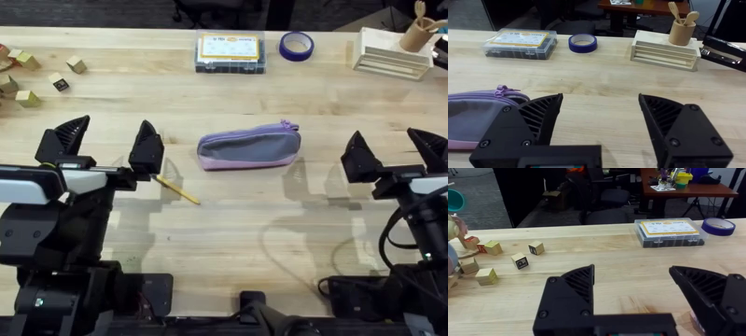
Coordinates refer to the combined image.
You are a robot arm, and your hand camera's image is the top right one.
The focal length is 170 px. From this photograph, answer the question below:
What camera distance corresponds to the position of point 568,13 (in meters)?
2.028

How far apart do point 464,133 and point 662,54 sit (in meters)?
0.489

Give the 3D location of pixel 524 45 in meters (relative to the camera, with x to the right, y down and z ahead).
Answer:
(-0.222, -0.109, 0.508)

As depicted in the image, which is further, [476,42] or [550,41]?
[476,42]

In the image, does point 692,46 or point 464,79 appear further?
point 692,46

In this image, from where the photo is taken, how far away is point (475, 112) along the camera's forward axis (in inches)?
10.39

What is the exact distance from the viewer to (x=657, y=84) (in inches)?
17.32

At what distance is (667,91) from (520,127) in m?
0.376

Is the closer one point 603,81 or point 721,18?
point 603,81

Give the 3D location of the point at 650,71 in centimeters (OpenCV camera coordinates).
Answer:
(14.4, -2.7, 48.0)

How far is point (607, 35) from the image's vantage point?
1535 millimetres

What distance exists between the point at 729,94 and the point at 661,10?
1.024 meters

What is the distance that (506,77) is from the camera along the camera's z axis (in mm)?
448

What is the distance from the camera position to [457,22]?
2.931m

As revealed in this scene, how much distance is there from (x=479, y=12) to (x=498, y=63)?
310.2 centimetres

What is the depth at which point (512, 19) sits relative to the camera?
3.053 m

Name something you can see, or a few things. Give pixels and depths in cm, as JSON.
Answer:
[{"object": "white slatted wooden rack", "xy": [665, 49], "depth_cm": 49.1}, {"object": "blue tape roll", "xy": [583, 43], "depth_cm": 58.9}, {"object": "yellow label", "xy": [520, 44], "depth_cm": 51.3}]

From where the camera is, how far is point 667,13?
1263 mm
